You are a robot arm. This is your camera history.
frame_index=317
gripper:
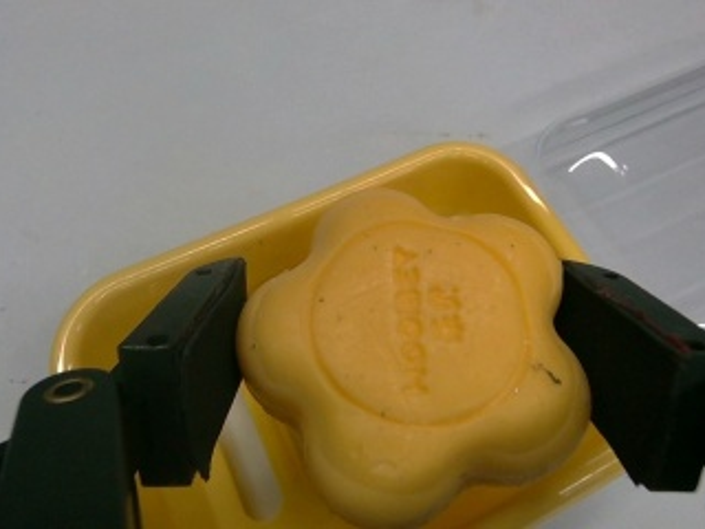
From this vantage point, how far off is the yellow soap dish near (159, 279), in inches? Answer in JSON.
{"value_in": 4.7}
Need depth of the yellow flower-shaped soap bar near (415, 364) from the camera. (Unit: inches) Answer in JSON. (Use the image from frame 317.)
{"value_in": 2.8}
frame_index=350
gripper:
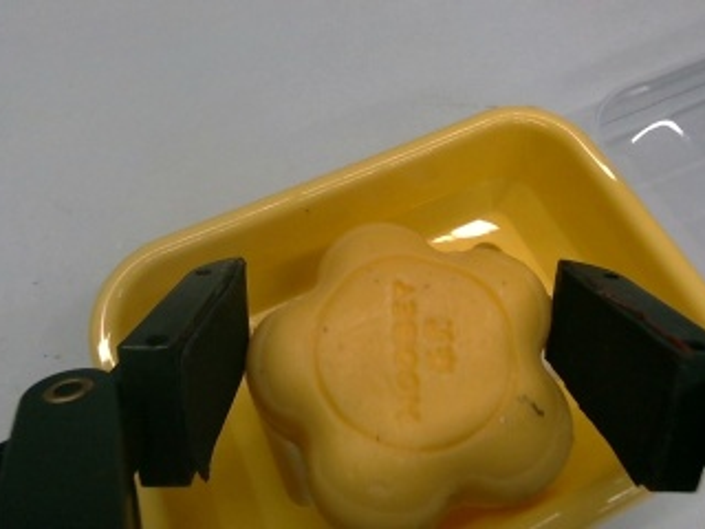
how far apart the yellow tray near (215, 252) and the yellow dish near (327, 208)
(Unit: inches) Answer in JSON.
{"value_in": 1.1}
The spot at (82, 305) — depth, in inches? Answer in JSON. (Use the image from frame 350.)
{"value_in": 5.7}
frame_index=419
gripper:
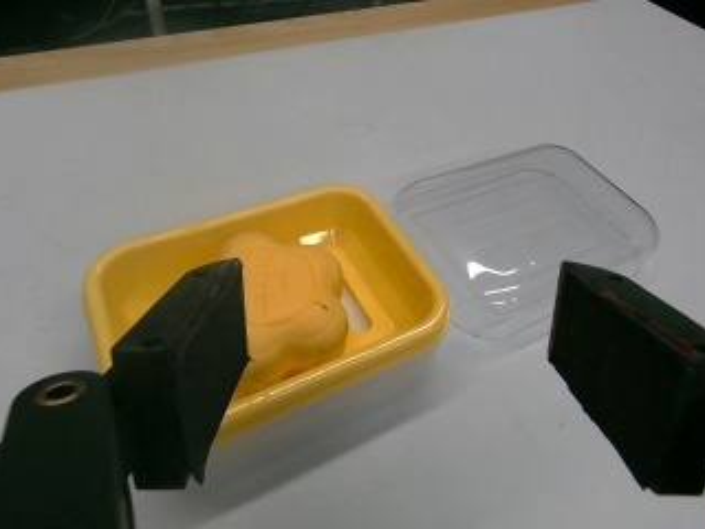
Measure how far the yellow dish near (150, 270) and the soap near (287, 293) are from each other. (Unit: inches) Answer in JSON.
{"value_in": 2.7}
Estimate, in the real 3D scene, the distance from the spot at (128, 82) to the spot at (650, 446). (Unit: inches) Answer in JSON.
{"value_in": 14.5}
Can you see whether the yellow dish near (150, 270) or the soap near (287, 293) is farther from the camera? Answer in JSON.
{"value": "yellow dish"}
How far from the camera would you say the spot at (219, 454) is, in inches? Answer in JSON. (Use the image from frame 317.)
{"value_in": 5.1}
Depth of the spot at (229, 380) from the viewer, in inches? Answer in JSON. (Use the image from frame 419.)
{"value_in": 3.4}
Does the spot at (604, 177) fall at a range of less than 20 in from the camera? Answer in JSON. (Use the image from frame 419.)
{"value": true}
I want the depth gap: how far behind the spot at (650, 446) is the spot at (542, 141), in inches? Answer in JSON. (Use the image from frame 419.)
{"value_in": 10.3}
